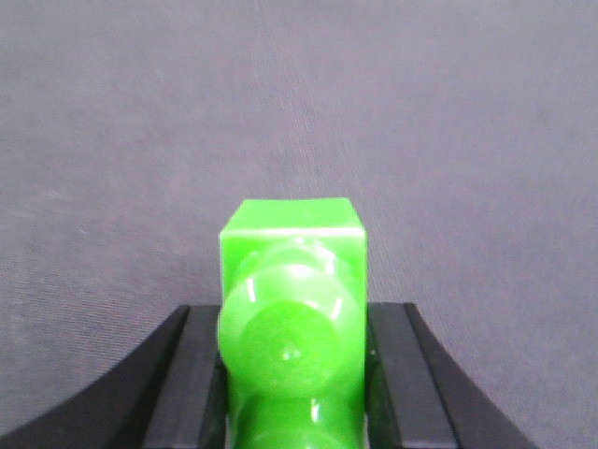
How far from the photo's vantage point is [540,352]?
27.8 centimetres

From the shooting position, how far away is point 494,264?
30.8 cm

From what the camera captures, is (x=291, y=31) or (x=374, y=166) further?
(x=291, y=31)

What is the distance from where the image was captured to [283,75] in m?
0.392

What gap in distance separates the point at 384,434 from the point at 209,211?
0.815 ft

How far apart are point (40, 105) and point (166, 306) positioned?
199 mm

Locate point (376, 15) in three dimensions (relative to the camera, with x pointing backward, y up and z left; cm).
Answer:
(-44.2, 18.0, -8.4)

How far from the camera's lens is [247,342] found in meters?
0.090

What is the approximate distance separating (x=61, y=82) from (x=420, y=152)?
290 mm

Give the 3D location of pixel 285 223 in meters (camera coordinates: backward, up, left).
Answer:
(-0.102, -0.004, 0.001)

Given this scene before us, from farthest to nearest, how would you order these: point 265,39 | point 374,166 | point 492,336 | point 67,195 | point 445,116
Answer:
point 265,39
point 445,116
point 374,166
point 67,195
point 492,336

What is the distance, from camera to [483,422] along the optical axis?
0.239 feet

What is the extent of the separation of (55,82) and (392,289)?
1.003 feet

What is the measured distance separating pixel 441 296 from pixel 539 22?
320 mm

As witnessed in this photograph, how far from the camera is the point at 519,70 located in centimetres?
41.4

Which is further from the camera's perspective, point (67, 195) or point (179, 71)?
point (179, 71)

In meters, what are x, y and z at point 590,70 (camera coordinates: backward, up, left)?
(-0.419, 0.121, -0.274)

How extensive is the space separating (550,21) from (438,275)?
31.6cm

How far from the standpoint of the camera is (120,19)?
417 mm

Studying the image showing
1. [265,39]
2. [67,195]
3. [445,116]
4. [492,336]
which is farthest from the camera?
[265,39]

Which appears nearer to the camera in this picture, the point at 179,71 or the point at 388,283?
the point at 388,283

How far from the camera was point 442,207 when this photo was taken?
330 millimetres

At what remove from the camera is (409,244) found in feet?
1.025
